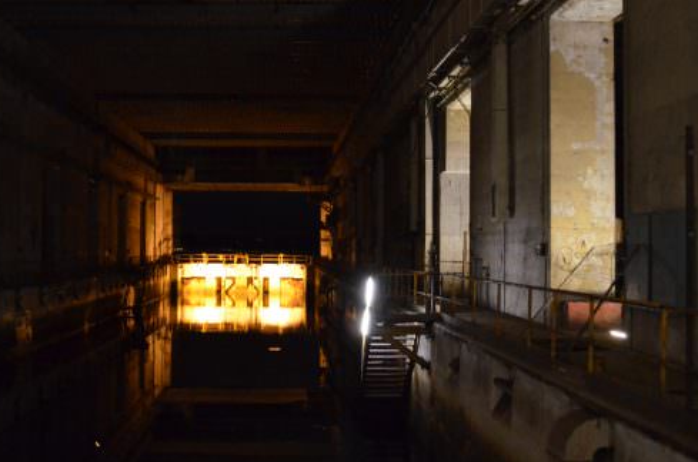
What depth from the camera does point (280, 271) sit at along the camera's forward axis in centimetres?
5011

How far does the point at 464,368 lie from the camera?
11.7 meters

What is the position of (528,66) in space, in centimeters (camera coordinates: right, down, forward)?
(296, -273, 1328)

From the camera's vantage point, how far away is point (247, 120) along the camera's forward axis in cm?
3844

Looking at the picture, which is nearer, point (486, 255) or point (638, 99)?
point (638, 99)

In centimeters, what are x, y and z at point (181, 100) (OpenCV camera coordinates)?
(-725, -567, 3346)

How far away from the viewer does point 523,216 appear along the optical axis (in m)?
13.5

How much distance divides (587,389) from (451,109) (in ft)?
43.0

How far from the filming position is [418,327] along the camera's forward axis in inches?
547

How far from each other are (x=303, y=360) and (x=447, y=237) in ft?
29.8

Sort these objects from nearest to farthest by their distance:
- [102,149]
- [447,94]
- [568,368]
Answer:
[568,368], [447,94], [102,149]

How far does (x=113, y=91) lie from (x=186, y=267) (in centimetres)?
1971

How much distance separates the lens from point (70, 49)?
25329 mm

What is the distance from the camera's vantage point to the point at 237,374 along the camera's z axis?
2299 centimetres

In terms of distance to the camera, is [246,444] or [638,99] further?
[246,444]

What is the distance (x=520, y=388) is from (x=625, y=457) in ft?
7.92

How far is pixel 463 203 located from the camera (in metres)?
19.4

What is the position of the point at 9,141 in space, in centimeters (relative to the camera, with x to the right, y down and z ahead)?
(-996, -262, 2219)

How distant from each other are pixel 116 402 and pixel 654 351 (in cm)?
1311

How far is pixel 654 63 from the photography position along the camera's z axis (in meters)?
9.10

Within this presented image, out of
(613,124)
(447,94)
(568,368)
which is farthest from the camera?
(447,94)

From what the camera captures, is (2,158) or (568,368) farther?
(2,158)

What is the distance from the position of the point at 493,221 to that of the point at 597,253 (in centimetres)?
289
